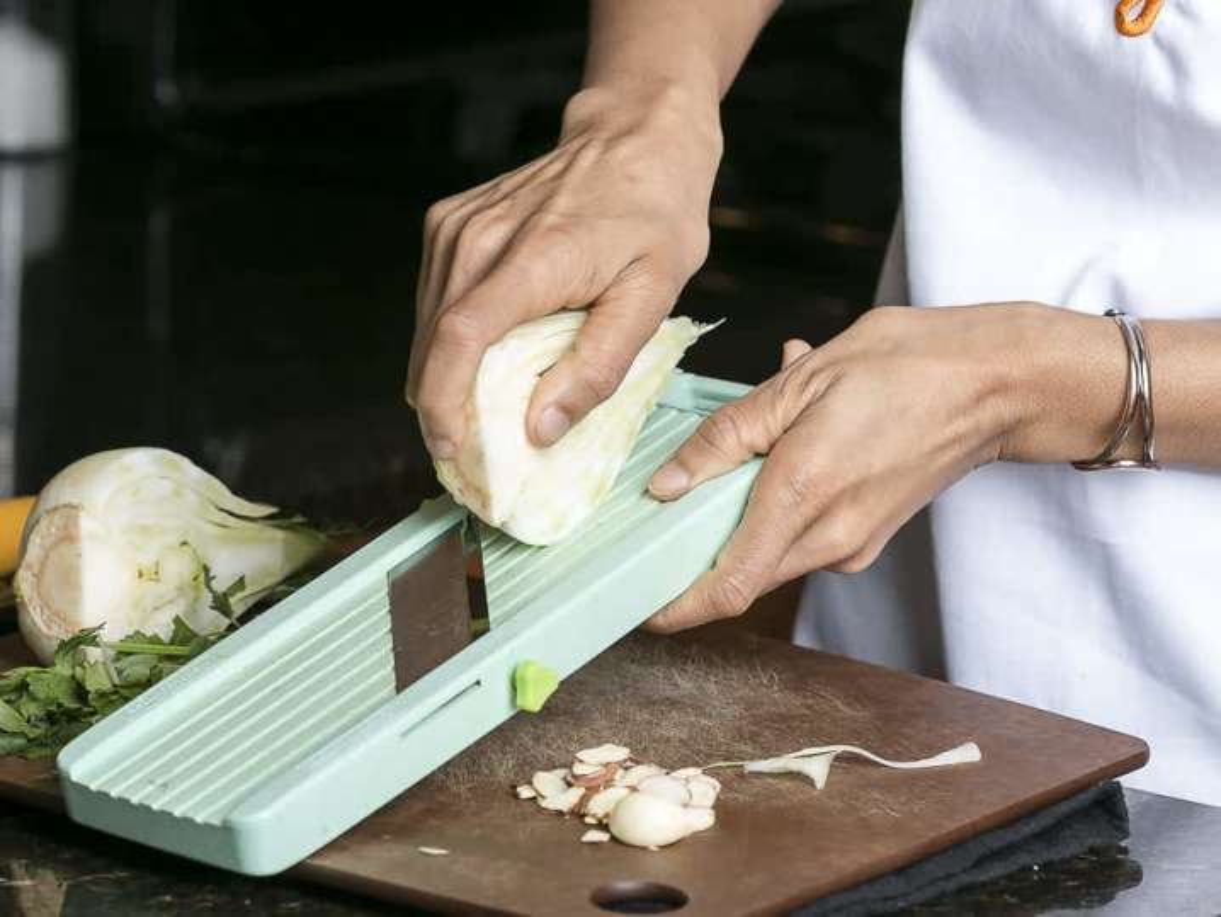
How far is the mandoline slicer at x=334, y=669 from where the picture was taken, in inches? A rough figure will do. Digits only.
46
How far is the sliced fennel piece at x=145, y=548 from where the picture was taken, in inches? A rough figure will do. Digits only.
50
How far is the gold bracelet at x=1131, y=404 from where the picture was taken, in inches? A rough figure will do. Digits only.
49
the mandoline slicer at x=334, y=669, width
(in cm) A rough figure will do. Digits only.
8
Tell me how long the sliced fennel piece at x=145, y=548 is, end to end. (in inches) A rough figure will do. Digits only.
5
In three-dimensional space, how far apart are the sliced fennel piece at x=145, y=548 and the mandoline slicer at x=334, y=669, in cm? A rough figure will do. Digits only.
14
